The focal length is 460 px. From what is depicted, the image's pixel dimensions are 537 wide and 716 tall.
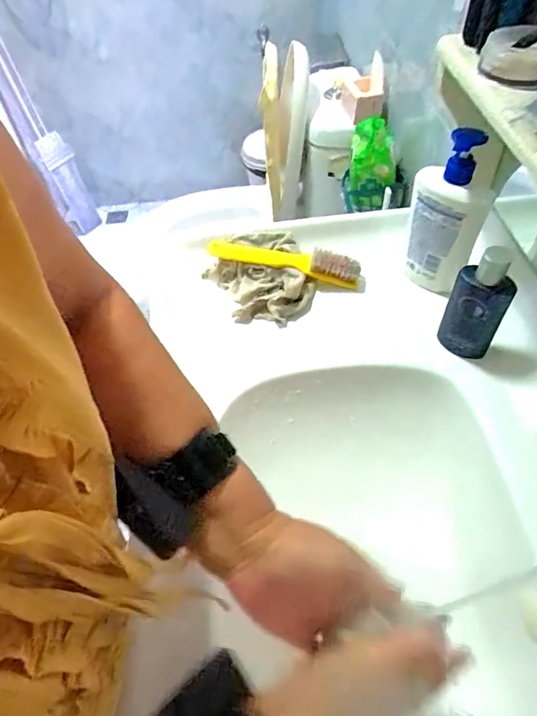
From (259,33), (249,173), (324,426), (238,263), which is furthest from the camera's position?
(249,173)

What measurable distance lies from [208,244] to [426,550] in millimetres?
469

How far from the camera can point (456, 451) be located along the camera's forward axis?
523 mm

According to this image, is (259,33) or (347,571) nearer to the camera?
(347,571)

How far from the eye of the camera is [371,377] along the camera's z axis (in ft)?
1.80

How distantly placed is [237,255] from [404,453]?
333 millimetres

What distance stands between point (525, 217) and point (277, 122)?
669 millimetres

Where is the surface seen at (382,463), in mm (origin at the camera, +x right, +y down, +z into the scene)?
(136, 127, 556)

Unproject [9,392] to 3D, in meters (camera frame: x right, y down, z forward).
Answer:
(-0.101, 0.013, 0.181)

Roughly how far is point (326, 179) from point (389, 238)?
2.032ft

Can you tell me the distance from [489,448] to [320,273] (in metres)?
0.29

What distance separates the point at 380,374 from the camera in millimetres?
546

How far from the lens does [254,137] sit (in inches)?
72.65

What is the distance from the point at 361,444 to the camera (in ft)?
1.85

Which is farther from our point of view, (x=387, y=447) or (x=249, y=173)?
(x=249, y=173)

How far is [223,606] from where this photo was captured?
0.33 m

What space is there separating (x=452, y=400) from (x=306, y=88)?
106.6cm

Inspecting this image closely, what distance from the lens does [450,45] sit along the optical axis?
18.15 inches

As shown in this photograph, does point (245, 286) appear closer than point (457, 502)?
No

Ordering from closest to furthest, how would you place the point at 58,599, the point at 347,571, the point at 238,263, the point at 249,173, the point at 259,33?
the point at 58,599 → the point at 347,571 → the point at 238,263 → the point at 259,33 → the point at 249,173

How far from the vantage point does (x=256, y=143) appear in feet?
6.11

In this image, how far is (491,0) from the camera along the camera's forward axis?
41.2cm

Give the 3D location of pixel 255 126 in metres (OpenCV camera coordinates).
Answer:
(-0.052, -0.930, 1.862)
